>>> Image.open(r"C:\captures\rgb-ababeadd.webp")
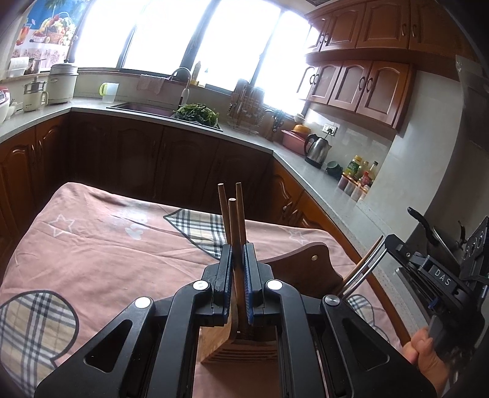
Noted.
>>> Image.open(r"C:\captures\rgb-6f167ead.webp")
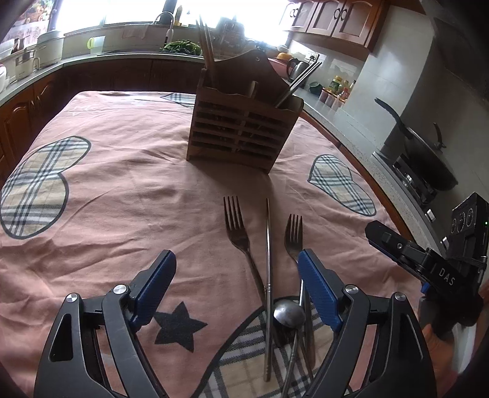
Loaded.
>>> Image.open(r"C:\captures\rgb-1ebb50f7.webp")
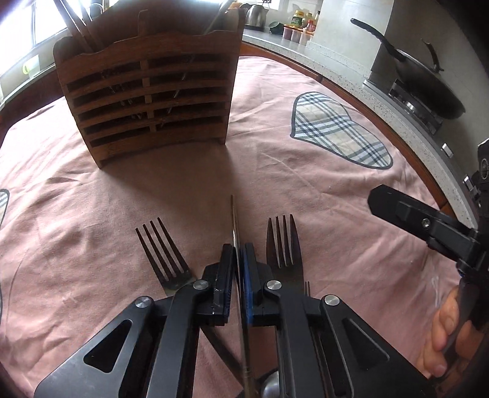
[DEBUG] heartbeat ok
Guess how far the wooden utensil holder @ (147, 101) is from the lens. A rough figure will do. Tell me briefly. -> About 125 mm from the camera.
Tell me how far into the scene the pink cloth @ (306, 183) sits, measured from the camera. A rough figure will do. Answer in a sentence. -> I'd estimate 173 mm.
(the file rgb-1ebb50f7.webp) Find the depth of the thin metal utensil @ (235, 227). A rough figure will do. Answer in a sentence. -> It's roughly 135 mm from the lens.
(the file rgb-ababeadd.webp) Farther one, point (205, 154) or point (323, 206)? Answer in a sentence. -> Point (205, 154) is more distant.
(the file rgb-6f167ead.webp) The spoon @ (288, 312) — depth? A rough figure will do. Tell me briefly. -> Depth: 156 mm.
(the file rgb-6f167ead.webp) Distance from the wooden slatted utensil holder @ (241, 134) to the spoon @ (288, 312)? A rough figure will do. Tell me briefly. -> 233 mm or so.
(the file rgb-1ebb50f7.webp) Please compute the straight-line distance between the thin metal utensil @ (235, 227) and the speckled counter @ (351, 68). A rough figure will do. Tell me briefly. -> Roughly 817 mm.
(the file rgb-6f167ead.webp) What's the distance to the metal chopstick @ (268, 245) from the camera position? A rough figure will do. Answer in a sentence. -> That's 210 mm.
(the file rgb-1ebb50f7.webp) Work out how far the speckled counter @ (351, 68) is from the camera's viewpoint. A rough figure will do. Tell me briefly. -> About 507 mm.
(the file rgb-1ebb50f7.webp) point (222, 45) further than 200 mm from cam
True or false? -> false
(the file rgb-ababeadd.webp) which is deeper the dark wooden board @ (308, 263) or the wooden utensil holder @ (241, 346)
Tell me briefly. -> the dark wooden board
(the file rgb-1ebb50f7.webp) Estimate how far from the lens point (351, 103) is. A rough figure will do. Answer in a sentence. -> The depth is 347 mm.
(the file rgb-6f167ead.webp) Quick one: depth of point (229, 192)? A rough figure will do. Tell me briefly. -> Roughly 253 mm from the viewpoint.
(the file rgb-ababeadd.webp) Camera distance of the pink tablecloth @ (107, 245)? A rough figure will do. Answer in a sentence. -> It's 266 mm away.
